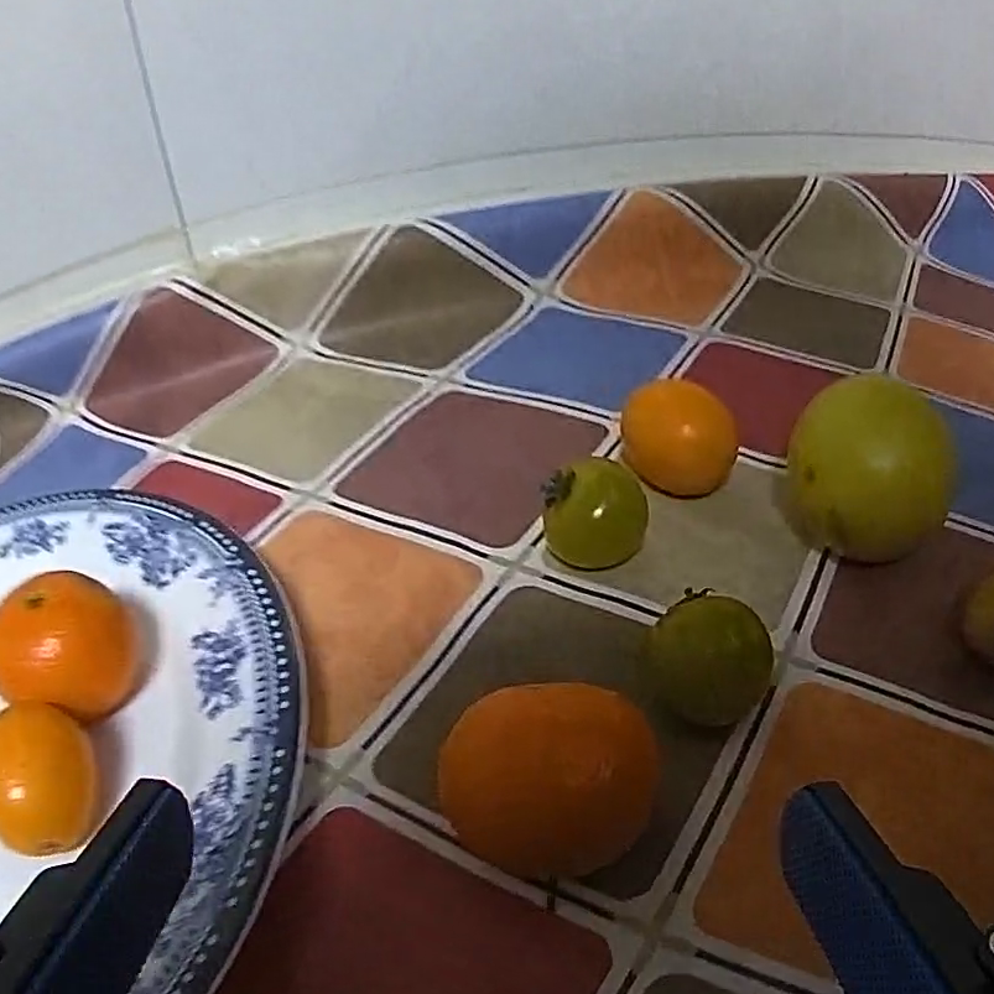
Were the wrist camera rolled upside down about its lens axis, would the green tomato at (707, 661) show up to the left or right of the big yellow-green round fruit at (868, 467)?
right
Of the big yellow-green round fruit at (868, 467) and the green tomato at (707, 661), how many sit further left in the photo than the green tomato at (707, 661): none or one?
none
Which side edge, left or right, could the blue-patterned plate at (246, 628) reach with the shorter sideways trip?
left
